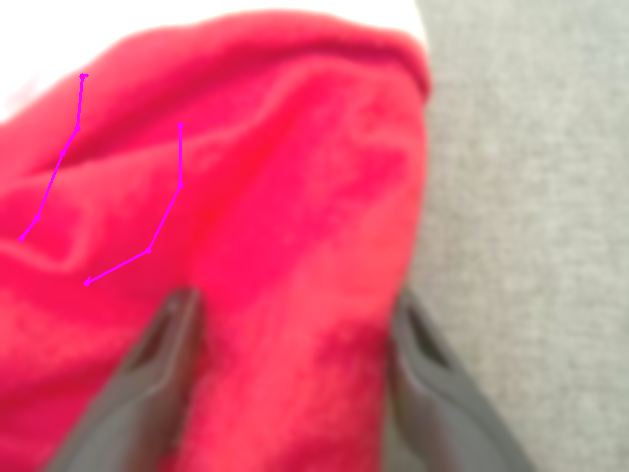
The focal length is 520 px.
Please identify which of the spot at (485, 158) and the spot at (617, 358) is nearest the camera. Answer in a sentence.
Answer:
When the spot at (485, 158) and the spot at (617, 358) are compared by distance to the camera, the closer is the spot at (617, 358).
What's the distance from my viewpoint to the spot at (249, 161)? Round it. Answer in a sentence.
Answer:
The estimated depth of the spot at (249, 161) from the camera is 11 centimeters.
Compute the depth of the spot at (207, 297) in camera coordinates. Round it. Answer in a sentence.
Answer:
The depth at the spot at (207, 297) is 11 centimeters.
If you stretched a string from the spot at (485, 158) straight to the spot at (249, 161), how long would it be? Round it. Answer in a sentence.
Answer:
The distance from the spot at (485, 158) to the spot at (249, 161) is 6 centimeters.
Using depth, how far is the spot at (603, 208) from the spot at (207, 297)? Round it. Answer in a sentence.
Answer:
The distance of the spot at (603, 208) from the spot at (207, 297) is about 9 centimeters.
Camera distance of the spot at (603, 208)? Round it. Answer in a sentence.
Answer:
The spot at (603, 208) lies at roughly 12 centimeters from the camera.
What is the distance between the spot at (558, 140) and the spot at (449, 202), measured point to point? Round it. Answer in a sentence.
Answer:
Measured point to point, the spot at (558, 140) and the spot at (449, 202) are 3 centimeters apart.
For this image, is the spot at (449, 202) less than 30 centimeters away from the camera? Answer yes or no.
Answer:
yes
